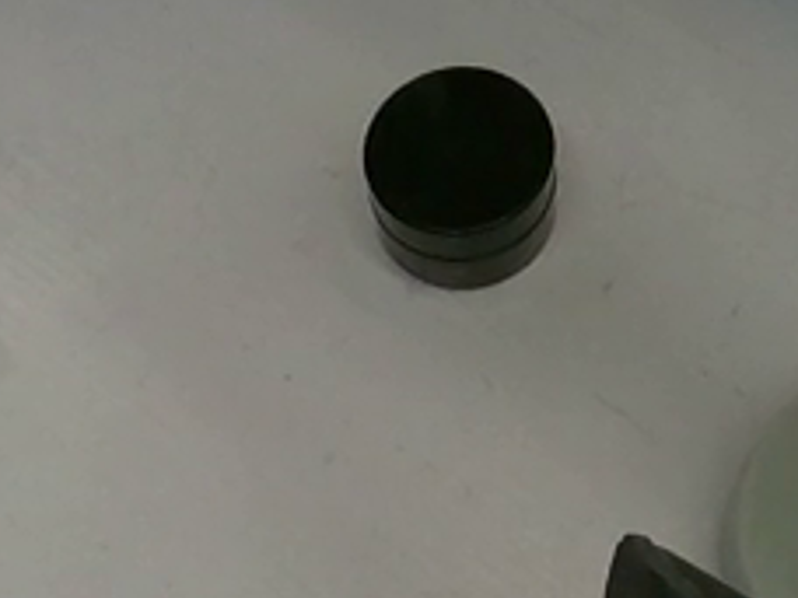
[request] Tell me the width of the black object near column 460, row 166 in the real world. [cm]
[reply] 4.4 cm
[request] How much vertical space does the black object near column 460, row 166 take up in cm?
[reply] 3.2 cm
